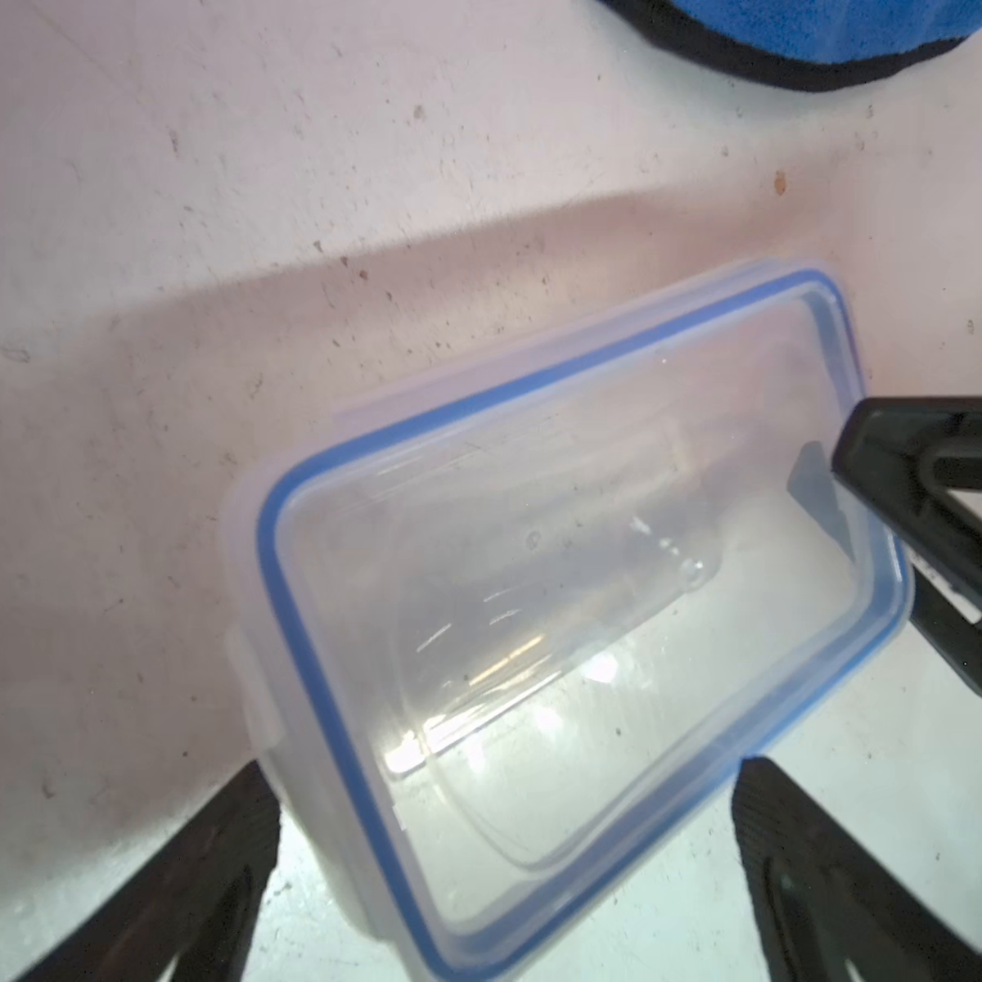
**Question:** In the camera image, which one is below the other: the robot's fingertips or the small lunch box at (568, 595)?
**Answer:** The robot's fingertips.

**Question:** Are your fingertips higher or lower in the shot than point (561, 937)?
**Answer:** Higher.

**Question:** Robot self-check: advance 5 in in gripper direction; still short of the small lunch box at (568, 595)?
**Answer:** No.

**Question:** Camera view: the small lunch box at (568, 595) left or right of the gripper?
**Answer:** Right.

